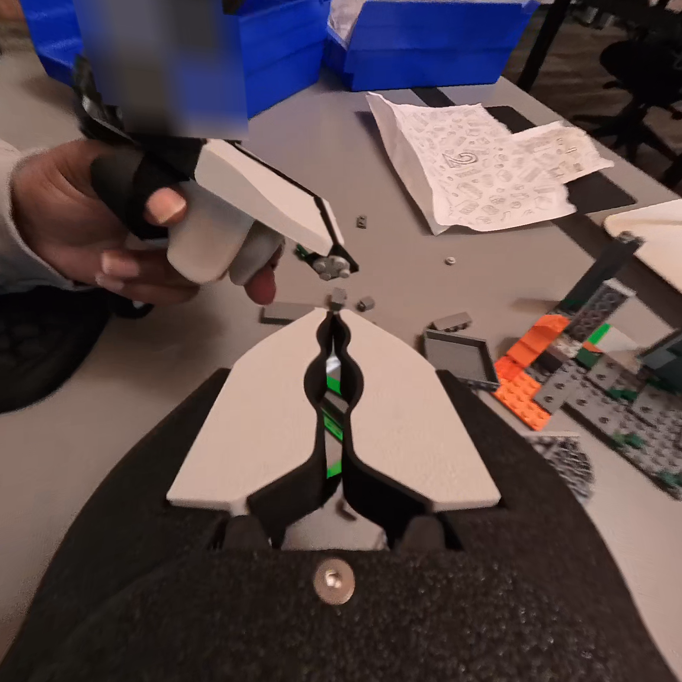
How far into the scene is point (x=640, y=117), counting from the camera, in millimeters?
1780
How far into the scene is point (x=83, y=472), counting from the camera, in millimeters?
194
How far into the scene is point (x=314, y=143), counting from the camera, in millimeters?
418
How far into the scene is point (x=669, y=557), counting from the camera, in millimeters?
201
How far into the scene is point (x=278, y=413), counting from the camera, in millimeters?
81
